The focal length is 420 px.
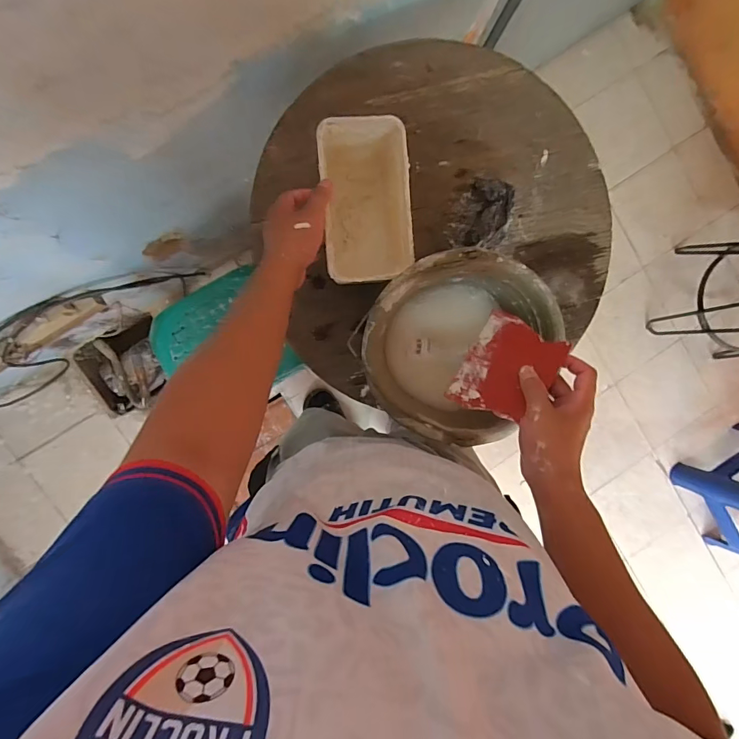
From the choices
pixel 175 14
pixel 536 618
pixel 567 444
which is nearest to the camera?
pixel 536 618

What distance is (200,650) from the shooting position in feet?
0.61

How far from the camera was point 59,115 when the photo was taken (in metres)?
0.50

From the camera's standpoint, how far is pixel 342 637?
20.1cm

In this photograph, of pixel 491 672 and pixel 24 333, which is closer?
pixel 491 672

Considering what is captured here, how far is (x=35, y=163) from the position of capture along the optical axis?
53.4cm

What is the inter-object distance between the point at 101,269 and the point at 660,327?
1.83m

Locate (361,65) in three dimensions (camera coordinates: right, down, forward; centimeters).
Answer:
(-1.3, -46.5, 64.8)

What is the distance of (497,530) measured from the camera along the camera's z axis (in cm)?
33.3

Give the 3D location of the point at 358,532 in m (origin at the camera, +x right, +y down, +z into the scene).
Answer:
(-0.009, 0.122, 0.318)

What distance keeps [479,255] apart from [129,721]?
51.1 centimetres

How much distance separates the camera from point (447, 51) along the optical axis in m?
0.67

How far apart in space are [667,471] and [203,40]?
75.74 inches

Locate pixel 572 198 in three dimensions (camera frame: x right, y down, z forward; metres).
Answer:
(0.352, -0.296, 0.735)

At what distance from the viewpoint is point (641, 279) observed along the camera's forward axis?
5.182 feet

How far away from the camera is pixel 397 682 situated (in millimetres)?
184

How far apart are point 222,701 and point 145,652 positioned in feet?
0.13

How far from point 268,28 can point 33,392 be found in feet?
4.21

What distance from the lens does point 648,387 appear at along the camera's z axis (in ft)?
5.35

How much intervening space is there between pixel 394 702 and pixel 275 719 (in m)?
0.05

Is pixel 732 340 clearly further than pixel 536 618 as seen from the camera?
Yes

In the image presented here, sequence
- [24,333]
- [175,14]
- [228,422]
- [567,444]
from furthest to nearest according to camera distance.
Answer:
[24,333]
[175,14]
[567,444]
[228,422]

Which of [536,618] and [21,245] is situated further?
[21,245]
